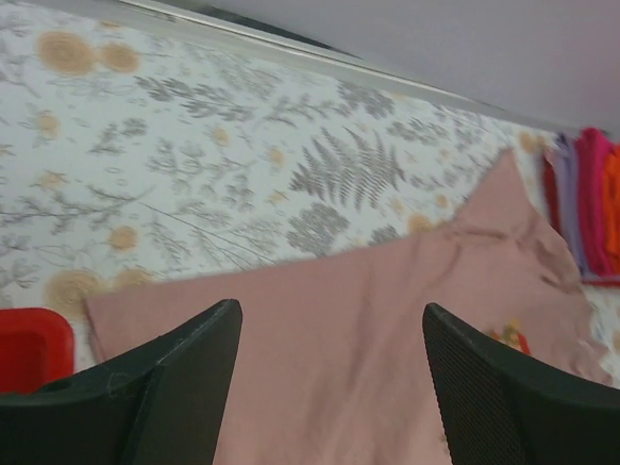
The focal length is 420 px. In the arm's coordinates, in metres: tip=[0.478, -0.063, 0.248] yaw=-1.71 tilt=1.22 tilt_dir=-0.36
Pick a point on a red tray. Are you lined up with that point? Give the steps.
Red tray: at (36, 337)
Where the gripper would land if it went straight down: (188, 347)
Error right in the picture ~ -0.100 m
Error up in the picture ~ -0.003 m
Picture right, in the arm's axes = (cos(yaw), sin(yaw)) = (cos(-1.71), sin(-1.71)) = (-0.139, -0.990)
Picture up, in the arm's axes = (-sin(yaw), cos(yaw)) = (0.990, -0.139)
Move = error right * picture right + error up * picture up = -0.100 * (-0.139, -0.990) + (-0.003) * (0.990, -0.139) = (0.011, 0.099) m
Goal = tip + move = (0.478, -0.063) + (0.011, 0.099) = (0.489, 0.036) m
Distance to move = sqrt(0.011**2 + 0.099**2) = 0.100 m
Lined up (within 0.02 m)? 0.100 >= 0.02, so no
